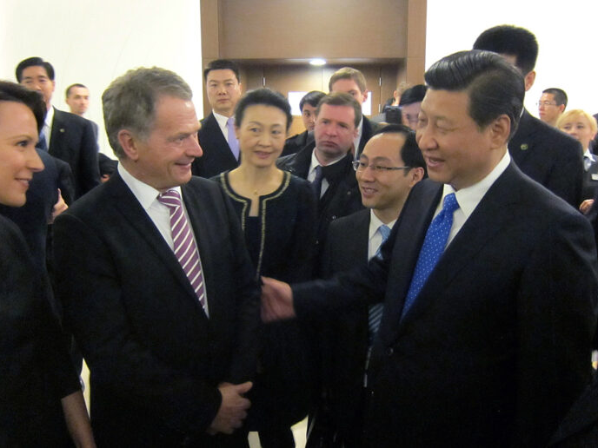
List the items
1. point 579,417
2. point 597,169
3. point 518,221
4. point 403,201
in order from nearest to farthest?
point 579,417, point 518,221, point 403,201, point 597,169

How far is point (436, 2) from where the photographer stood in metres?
6.94

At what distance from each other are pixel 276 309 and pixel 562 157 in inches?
56.2

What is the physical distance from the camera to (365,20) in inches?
284

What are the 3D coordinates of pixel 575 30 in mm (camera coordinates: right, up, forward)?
(3572, 2495, 6797)

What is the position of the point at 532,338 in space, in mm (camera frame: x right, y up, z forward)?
(583, -286, 1318)

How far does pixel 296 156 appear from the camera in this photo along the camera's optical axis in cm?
302

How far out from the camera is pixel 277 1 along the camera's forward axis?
23.7 feet

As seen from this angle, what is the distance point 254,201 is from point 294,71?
6.03 metres

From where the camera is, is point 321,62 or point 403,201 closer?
point 403,201

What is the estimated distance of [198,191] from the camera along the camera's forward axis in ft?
5.87

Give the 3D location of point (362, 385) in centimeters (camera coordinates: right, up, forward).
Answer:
(23, -59, 193)

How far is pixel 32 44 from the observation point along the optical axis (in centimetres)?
660

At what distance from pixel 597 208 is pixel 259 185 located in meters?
1.33

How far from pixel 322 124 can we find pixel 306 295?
1.30 meters

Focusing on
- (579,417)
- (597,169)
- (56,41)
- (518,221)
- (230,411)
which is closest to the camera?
(579,417)

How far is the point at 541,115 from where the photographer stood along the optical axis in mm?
6082

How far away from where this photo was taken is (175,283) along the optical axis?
1545 mm

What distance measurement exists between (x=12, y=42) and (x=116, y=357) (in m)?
6.53

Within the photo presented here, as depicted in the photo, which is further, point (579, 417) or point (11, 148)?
point (11, 148)

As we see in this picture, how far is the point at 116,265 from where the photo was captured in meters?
1.51

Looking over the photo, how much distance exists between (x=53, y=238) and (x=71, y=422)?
0.55 m
